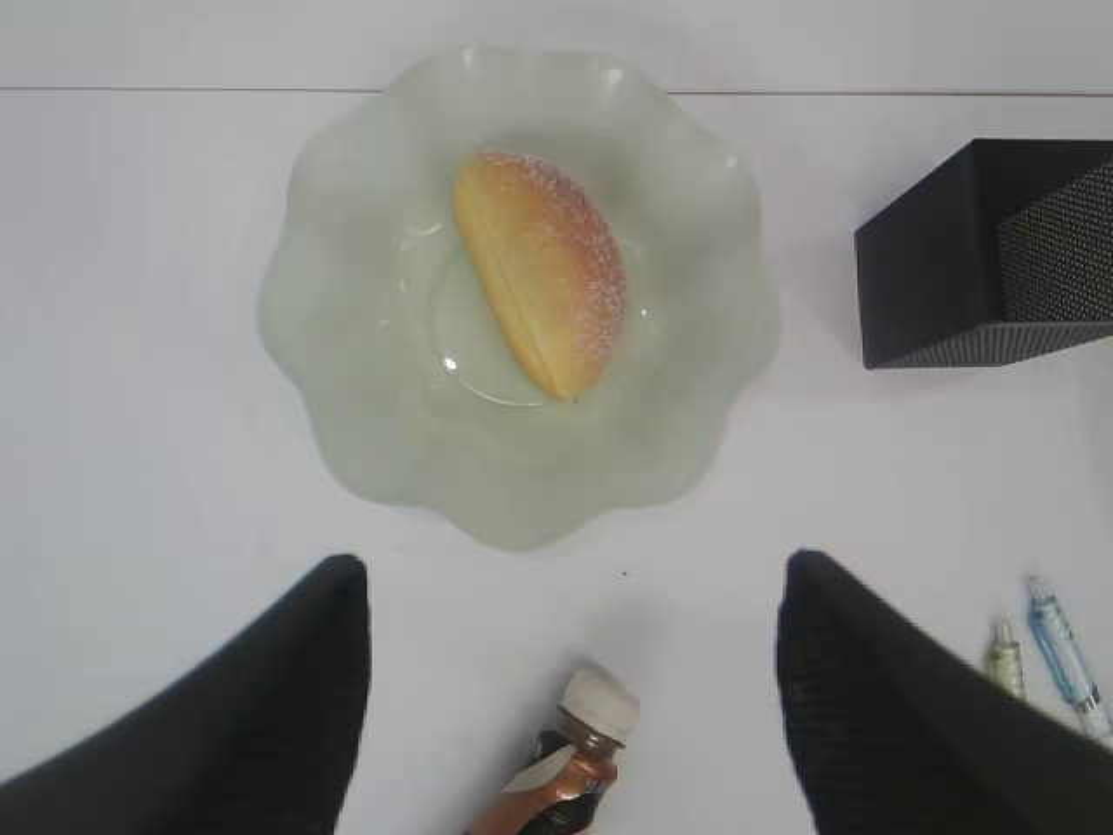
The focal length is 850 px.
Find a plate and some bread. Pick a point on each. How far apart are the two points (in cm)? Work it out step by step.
Plate: pixel (348, 418), depth ~ 36.4 cm
Bread: pixel (539, 270), depth ~ 35.8 cm
Gap across the image ~ 10.2 cm
Depth gap = 36.4 - 35.8 = 0.6 cm
Distance = sqrt(gap across the image**2 + depth gap**2) = sqrt(10.2**2 + 0.6**2) = 10.2 cm
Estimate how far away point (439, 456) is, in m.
0.376
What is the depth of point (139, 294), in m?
0.409
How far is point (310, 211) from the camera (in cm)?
36.7
